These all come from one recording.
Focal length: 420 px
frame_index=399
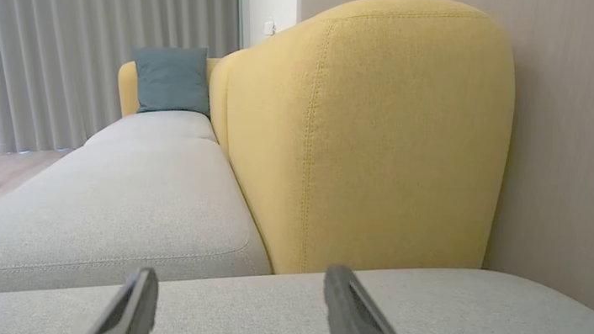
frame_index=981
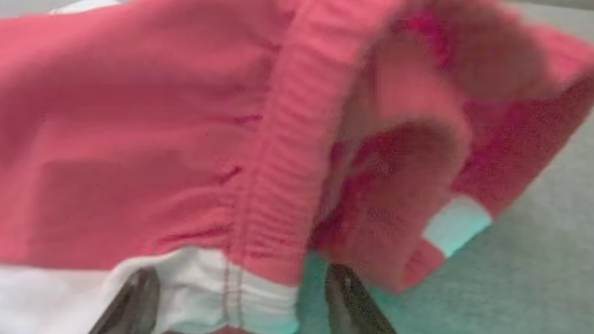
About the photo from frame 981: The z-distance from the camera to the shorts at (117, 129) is one hundred three millimetres.
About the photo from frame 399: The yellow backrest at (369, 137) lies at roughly five hundred fifty-nine millimetres from the camera.
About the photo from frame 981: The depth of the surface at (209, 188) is ninety-nine millimetres.
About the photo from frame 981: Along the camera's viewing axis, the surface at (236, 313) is ninety-nine millimetres out.
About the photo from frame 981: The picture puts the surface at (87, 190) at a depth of one hundred two millimetres.
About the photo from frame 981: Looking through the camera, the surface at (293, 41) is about eighty-seven millimetres away.
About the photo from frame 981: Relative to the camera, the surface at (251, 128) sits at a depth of ninety-five millimetres.
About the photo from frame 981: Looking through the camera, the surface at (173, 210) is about one hundred two millimetres away.
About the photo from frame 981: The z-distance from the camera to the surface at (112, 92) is ninety-nine millimetres.
